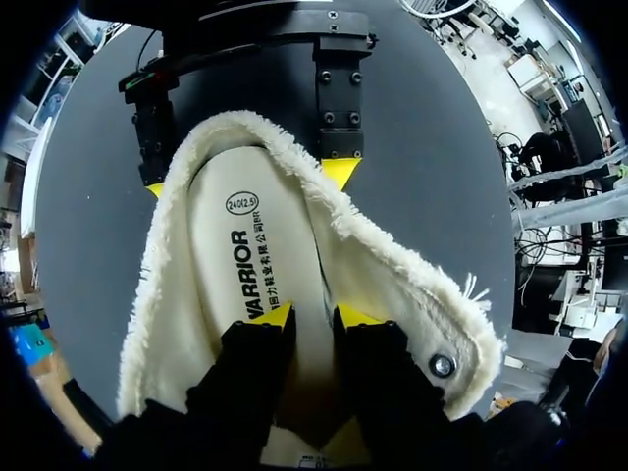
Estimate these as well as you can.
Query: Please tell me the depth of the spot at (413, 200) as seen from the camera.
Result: 14cm
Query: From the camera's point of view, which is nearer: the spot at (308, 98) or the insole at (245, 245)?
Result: the insole at (245, 245)
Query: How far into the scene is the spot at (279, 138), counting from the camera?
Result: 8cm
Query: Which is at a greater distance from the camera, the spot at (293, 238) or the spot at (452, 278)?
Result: the spot at (452, 278)
